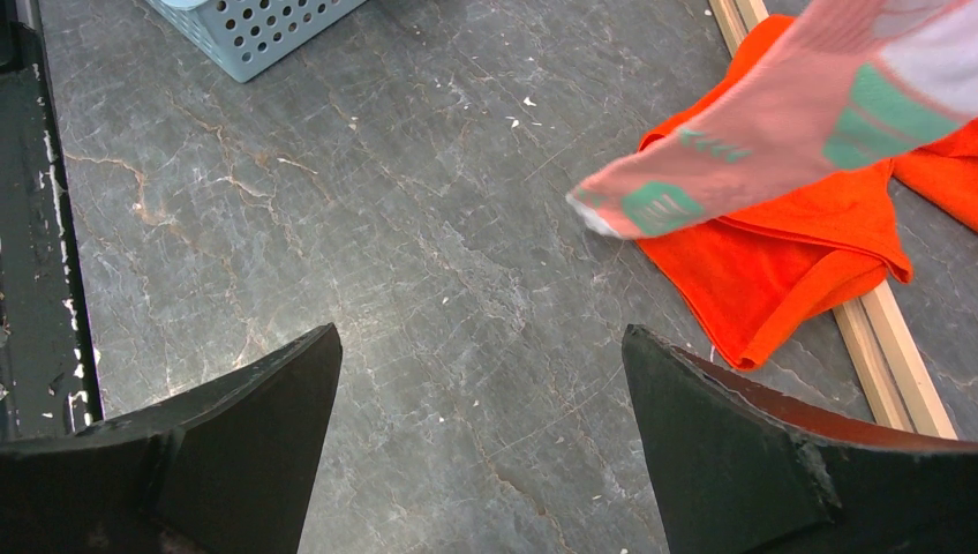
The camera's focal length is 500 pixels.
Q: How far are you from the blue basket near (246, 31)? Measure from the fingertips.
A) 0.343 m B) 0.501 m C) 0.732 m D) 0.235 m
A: A) 0.343 m
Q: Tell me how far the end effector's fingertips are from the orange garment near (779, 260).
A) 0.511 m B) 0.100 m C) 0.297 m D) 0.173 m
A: C) 0.297 m
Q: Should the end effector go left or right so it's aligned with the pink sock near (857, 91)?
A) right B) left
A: A) right
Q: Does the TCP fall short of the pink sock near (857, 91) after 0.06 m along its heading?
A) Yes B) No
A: A) Yes
